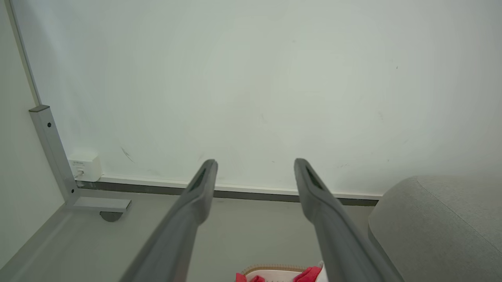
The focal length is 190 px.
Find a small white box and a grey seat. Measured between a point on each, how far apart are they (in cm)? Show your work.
Small white box: pixel (84, 161), depth ≈ 64.0 cm
Grey seat: pixel (434, 230), depth ≈ 44.2 cm
Gap in the image plane ≈ 103.6 cm
Depth gap = 64.0 - 44.2 = 19.8 cm
Distance = sqrt(gap in the image plane^2 + depth gap^2) = sqrt(103.6^2 + 19.8^2) = 105.5 cm
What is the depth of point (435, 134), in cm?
74.1
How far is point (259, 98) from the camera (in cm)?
62.7
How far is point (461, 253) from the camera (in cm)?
38.1
